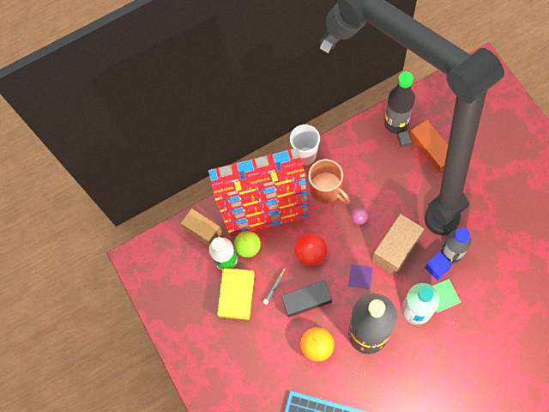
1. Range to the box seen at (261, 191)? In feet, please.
5.2
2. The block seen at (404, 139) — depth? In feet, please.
6.1
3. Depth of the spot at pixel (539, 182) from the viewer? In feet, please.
6.0
